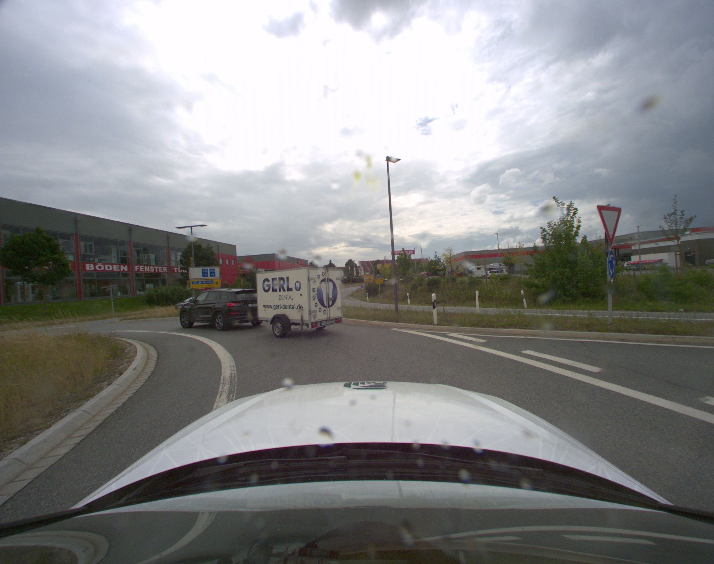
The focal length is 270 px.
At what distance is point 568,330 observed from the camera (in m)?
6.65

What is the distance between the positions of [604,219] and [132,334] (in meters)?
16.2

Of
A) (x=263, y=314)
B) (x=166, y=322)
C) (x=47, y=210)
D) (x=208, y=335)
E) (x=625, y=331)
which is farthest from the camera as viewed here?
(x=47, y=210)

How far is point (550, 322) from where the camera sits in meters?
7.59

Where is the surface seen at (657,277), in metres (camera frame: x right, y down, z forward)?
(15.15, -0.17, 13.70)

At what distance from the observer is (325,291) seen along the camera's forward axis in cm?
781

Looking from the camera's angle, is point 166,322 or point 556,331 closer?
point 556,331

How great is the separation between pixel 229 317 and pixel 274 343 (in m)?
3.51

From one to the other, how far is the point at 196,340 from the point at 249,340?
6.21 ft

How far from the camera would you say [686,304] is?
498 inches

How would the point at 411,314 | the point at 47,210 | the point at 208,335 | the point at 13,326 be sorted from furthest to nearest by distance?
the point at 47,210, the point at 13,326, the point at 411,314, the point at 208,335

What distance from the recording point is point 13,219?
2775cm

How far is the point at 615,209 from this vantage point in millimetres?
7180

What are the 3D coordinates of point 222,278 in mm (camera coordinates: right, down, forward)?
(-10927, -188, 20884)

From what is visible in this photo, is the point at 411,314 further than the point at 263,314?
Yes

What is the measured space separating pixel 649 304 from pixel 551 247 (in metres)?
6.22

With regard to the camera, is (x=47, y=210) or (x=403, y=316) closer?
(x=403, y=316)

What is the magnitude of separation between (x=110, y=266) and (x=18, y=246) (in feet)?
45.8

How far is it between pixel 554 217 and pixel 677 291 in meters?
8.06

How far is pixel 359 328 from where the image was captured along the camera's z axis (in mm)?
9186

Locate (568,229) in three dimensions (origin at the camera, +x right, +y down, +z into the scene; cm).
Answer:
(1357, -330, 1752)

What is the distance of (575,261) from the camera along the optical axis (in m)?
17.0

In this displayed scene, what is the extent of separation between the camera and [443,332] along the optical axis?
764cm
